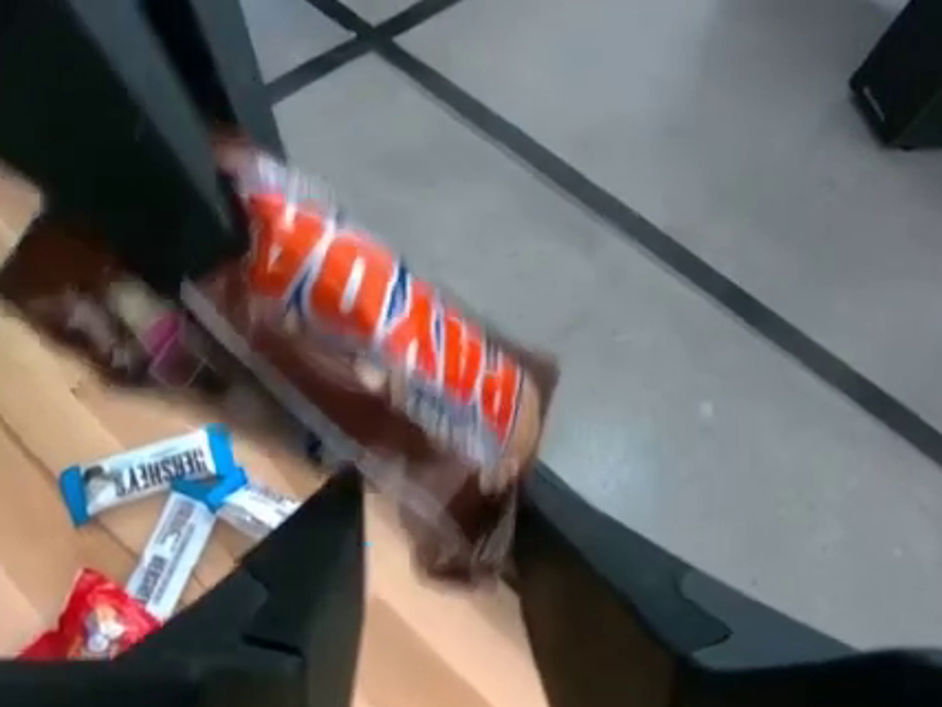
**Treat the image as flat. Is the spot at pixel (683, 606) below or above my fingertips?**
The spot at pixel (683, 606) appears below the fingertips in the image.

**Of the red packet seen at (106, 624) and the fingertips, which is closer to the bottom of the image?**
The red packet seen at (106, 624) is closer to the bottom edge than the fingertips.

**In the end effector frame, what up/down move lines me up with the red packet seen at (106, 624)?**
In the end effector frame, the vertical misalignment between the approach axis and the red packet seen at (106, 624) is 17.5 centimetres down.

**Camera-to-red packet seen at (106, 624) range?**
Seen from the camera, the red packet seen at (106, 624) lies at a depth of 35.3 centimetres.

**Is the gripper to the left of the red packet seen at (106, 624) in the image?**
no

